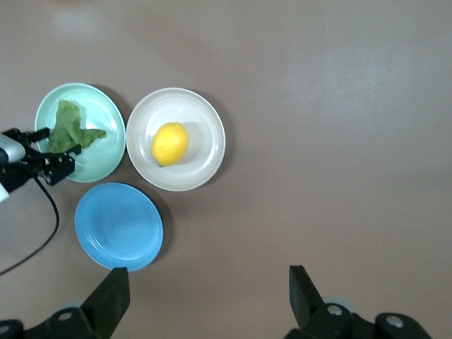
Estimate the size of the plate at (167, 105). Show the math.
Physical span ≈ 19.9 cm
Edges: (175, 87), (175, 191)
Span in the image = 191 − 87 = 104 px
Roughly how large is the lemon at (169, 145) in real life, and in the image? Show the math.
Physical span ≈ 7.6 cm
Edges: (169, 123), (169, 164)
Span in the image = 164 − 123 = 41 px
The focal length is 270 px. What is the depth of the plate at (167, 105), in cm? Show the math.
Distance from the camera = focal length × physical span / span in the image = 270 × 19.9 / 104 = 51.7 cm
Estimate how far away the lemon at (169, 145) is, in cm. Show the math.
Distance from the camera = focal length × physical span / span in the image = 270 × 7.6 / 41 = 50.0 cm
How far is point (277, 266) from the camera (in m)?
0.562
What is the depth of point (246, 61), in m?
0.506
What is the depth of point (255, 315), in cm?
58.7
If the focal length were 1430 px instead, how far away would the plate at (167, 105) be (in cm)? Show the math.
Distance from the camera = focal length × physical span / span in the image = 1430 × 19.9 / 104 = 273.6 cm
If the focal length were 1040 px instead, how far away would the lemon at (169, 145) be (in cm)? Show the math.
Distance from the camera = focal length × physical span / span in the image = 1040 × 7.6 / 41 = 192.8 cm
